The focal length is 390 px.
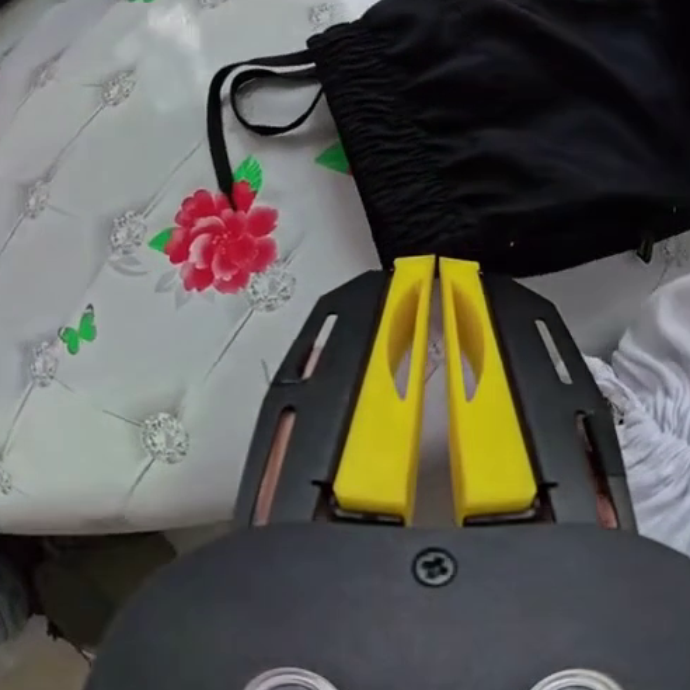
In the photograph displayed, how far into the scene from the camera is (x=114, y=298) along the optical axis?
1.325 feet

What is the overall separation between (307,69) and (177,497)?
0.483m

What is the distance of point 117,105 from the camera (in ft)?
1.357

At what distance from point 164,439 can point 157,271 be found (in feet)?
0.556

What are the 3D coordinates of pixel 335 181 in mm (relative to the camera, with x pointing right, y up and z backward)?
(-14, 165, -382)

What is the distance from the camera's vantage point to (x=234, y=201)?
0.393 meters

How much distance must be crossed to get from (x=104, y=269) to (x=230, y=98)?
0.238 m

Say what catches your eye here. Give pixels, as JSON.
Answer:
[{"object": "black long pants", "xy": [607, 69]}]

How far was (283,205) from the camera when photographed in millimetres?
387

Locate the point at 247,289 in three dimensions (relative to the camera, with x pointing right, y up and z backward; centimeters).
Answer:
(-9.7, 5.2, -38.8)

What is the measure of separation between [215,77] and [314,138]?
0.157 m

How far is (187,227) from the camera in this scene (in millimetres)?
399

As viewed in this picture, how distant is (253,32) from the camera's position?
395 mm

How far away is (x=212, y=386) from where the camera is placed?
0.385 meters

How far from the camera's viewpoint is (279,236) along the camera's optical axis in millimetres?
387
